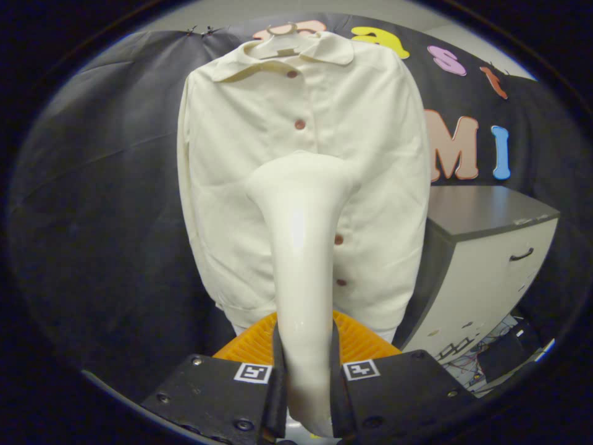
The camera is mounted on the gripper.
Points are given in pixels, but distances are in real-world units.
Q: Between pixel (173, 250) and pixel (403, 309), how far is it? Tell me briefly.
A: I'd say 0.516m.
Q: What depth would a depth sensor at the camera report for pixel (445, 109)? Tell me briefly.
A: That's 0.468m.
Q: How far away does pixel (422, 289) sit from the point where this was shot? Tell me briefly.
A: Around 0.300m.
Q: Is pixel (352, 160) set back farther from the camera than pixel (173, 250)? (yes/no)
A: No
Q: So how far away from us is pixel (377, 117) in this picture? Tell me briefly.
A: I'd estimate 0.220m.
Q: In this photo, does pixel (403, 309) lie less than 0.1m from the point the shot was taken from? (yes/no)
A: No
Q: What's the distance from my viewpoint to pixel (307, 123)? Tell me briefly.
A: 0.239m or so.
